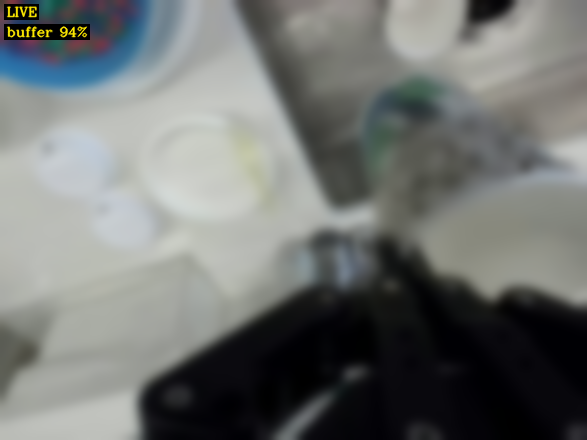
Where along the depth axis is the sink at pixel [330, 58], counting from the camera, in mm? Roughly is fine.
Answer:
624
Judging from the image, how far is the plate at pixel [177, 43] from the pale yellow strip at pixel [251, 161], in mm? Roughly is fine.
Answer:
143
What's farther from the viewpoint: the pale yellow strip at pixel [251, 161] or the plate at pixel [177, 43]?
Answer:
pale yellow strip
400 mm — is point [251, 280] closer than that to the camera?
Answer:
No.
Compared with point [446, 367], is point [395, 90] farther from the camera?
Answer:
Yes.
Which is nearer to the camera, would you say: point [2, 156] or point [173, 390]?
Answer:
point [173, 390]
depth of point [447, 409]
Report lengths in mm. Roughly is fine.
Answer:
73
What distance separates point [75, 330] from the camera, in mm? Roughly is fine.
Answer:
634
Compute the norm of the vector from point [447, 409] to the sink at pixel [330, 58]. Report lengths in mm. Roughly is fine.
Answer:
609
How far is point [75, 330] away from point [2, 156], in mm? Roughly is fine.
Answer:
257
